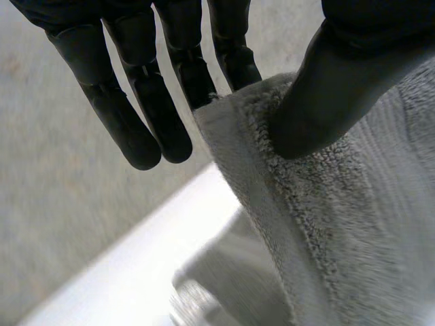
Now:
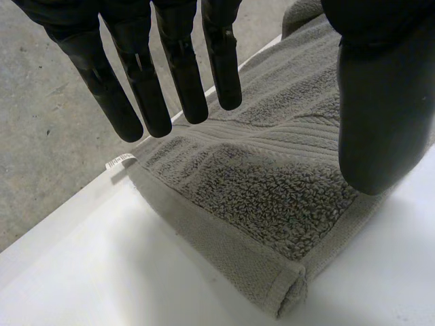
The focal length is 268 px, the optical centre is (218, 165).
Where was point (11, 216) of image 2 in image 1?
[104, 236]
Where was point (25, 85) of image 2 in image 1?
[116, 151]
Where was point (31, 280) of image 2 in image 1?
[133, 277]
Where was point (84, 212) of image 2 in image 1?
[154, 238]
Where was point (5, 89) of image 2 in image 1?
[105, 154]
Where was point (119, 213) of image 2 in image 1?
[179, 242]
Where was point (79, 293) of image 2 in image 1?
[165, 284]
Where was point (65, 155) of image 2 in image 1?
[137, 195]
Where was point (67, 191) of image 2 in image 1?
[137, 220]
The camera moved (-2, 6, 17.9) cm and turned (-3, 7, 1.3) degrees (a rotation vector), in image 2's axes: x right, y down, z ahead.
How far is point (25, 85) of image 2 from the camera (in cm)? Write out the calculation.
Match in image 1: (116, 151)
Lens distortion: small
Corrected for the turn = (116, 151) rotated by (3, -7, -1.3) degrees = (75, 139)
Parallax in y = 139 - 85 = 54 px
Pixels from centre = 139 - 165 = -26 px
Depth = (focal length * move down - pixels from centre * move ahead) / parallax = (268 * 6 - (-26) * 17.9) / 54 = (1608 - (-465.4)) / 54 = 2073.4 / 54 = 38.4 cm
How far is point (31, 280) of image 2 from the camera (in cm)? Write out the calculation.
Match in image 1: (133, 277)
Lens distortion: small
Corrected for the turn = (133, 277) rotated by (3, -7, -1.3) degrees = (100, 268)
Parallax in x = 100 - 31 = 69 px
Pixels from centre = 100 - 218 = -118 px
Depth = (focal length * move right - pixels from centre * move ahead) / parallax = (268 * (-2) - (-118) * 17.9) / 69 = (-536 - (-2112.2)) / 69 = 1576.2 / 69 = 22.8 cm
